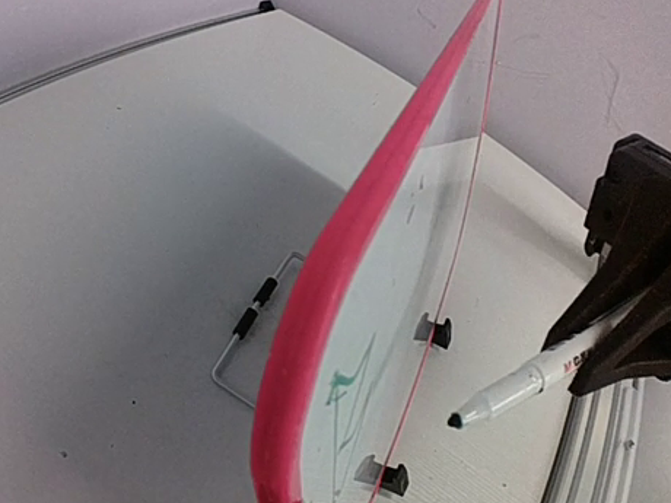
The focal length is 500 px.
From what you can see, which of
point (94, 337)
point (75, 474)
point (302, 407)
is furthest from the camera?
point (94, 337)

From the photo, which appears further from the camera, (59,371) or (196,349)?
(196,349)

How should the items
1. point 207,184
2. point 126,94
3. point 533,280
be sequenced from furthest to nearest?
point 533,280, point 126,94, point 207,184

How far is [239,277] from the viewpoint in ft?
1.417

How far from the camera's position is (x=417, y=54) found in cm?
84.2

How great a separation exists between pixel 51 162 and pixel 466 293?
45.6 cm

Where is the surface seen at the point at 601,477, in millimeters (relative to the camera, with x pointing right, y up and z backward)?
(271, -220, -415)

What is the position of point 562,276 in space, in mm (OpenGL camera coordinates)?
(305, -31, -622)

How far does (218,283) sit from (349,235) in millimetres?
370

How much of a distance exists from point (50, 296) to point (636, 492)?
1.965 ft

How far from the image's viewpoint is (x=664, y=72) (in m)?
0.633

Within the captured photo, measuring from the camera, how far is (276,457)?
62mm

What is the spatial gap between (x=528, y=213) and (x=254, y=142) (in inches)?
15.86

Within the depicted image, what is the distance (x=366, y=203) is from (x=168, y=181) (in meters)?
0.446

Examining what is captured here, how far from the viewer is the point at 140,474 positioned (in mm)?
292

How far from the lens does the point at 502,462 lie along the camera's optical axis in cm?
40.1

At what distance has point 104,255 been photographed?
0.394m

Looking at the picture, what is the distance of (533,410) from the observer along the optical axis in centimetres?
45.4

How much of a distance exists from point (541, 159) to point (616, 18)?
0.925ft

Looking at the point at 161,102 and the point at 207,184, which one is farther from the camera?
the point at 161,102

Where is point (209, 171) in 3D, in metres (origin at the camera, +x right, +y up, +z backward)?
(-0.133, 0.086, -0.510)

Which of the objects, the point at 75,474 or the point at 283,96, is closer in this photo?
the point at 75,474

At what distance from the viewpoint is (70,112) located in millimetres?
497
